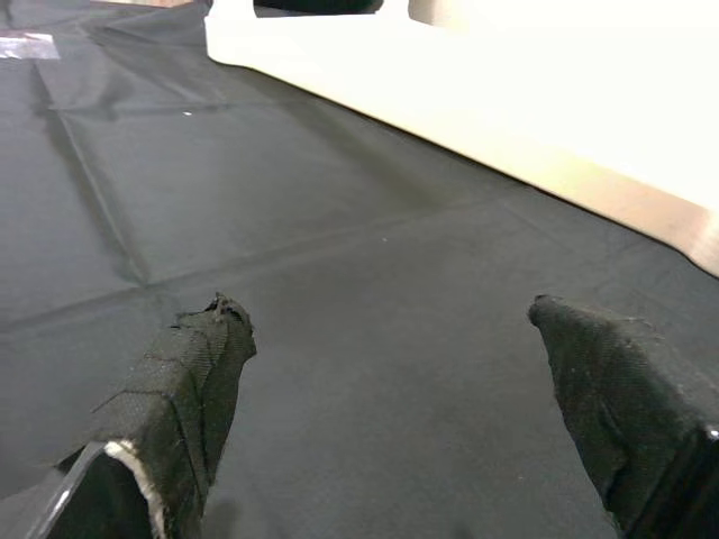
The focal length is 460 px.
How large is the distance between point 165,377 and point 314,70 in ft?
1.347

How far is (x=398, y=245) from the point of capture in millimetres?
269

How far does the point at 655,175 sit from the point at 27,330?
376 mm

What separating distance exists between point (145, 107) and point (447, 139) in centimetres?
23.8

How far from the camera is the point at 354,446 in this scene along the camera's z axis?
0.164 m

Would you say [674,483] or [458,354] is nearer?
[674,483]

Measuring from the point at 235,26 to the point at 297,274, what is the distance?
1.098ft

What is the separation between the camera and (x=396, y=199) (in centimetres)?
31.1

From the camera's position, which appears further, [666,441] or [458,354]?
[458,354]

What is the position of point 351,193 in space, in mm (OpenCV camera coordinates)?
(-8, -50, 304)

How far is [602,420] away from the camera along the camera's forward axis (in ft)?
0.247

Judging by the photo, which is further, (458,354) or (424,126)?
(424,126)

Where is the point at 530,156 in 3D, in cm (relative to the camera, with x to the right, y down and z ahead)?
(13.2, -8.8, 35.8)

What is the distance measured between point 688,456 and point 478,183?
1.021 ft

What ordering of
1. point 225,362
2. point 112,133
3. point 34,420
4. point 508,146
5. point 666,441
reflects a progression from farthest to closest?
1. point 508,146
2. point 112,133
3. point 34,420
4. point 225,362
5. point 666,441

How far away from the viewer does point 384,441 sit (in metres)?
0.167

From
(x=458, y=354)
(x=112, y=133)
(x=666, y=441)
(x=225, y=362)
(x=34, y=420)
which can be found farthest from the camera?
(x=112, y=133)

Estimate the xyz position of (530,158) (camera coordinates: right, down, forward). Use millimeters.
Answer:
(132, -86, 358)

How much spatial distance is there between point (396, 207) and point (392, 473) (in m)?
0.184

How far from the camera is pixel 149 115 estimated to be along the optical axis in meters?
0.326

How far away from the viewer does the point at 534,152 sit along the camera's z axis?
1.166 ft

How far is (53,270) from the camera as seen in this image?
193 millimetres

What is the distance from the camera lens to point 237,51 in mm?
449
